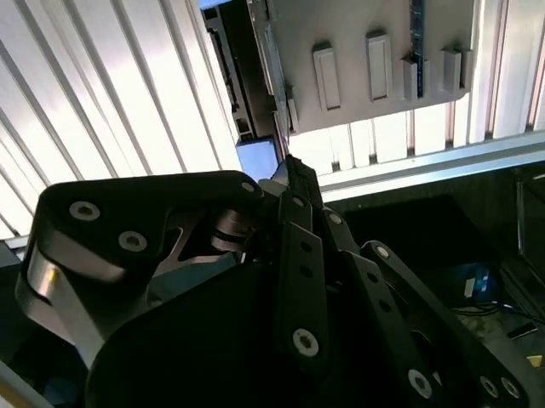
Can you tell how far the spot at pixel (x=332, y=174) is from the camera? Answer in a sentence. It's 37 centimetres away.
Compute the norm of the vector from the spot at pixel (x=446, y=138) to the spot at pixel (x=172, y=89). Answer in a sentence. They're about 28 centimetres apart.
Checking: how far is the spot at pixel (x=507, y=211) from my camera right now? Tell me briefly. Approximately 133 centimetres.
